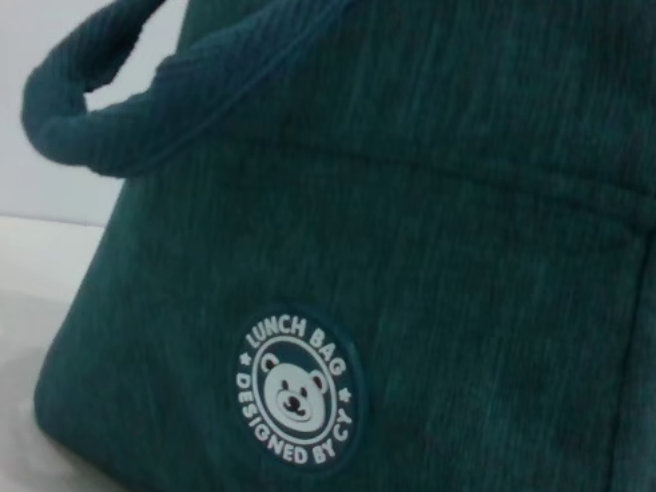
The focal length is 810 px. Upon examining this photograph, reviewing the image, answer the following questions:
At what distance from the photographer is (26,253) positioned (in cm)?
45.5

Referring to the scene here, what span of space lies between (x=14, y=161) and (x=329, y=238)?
1.100 ft

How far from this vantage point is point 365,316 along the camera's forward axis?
8.40 inches

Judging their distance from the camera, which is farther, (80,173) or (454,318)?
(80,173)

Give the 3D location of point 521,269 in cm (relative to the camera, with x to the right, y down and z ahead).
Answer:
(4.7, 0.6, 19.9)

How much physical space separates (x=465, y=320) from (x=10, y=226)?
36.4cm

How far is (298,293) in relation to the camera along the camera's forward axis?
0.22 m

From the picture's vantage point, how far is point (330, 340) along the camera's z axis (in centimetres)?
21.6

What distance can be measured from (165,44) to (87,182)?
105mm

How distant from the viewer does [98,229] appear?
1.854 ft

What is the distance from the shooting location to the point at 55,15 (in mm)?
469

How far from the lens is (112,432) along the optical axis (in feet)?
0.84

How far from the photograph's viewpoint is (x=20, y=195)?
50.5cm

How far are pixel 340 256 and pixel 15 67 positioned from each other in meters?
0.32

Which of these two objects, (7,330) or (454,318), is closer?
(454,318)

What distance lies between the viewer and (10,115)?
47.5 centimetres

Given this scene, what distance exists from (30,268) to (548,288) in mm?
318

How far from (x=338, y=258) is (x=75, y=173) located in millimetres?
362

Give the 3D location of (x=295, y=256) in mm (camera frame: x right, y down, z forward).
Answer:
(-9, 3, 221)

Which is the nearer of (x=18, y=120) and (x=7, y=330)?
(x=7, y=330)

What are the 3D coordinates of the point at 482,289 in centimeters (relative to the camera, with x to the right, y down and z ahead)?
(3.8, 1.1, 20.3)

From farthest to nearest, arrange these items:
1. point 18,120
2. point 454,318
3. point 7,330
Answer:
point 18,120
point 7,330
point 454,318

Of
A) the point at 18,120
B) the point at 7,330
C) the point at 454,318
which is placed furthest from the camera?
the point at 18,120
